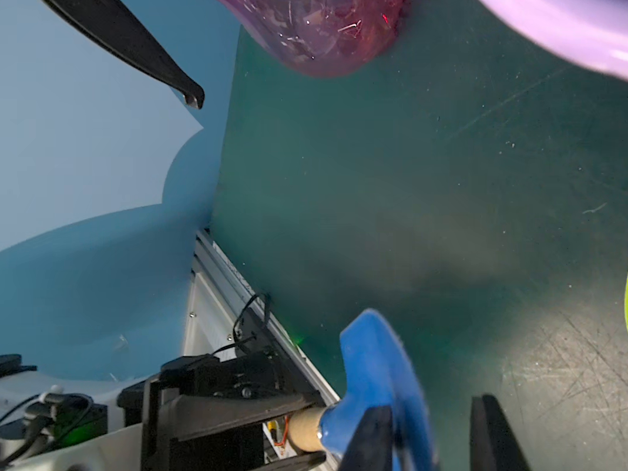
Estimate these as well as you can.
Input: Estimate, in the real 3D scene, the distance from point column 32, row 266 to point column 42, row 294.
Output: 4.5 centimeters
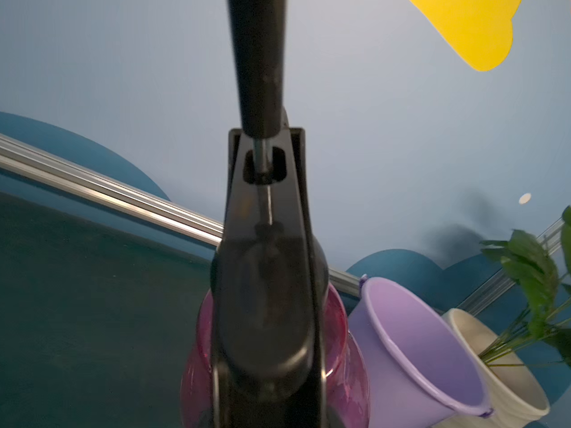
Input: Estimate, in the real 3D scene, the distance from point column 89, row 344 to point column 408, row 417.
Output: 37.6 centimeters
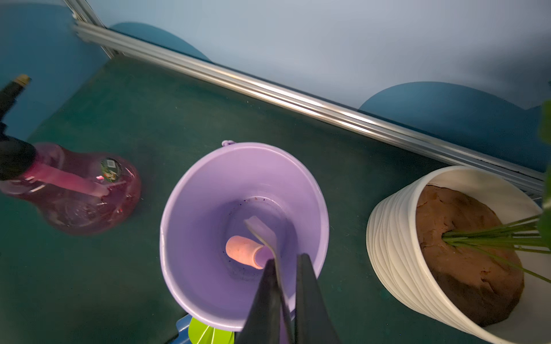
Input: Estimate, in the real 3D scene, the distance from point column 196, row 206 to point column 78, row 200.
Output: 19.8 centimeters
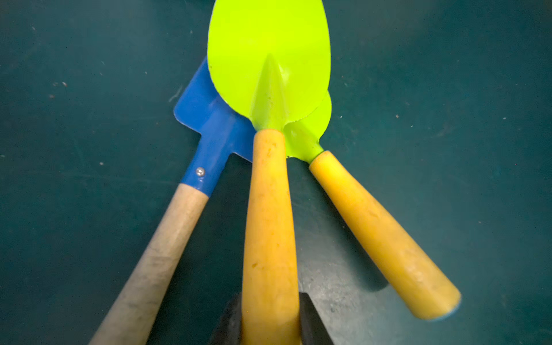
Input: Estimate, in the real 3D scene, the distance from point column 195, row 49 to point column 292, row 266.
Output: 15.1 centimeters
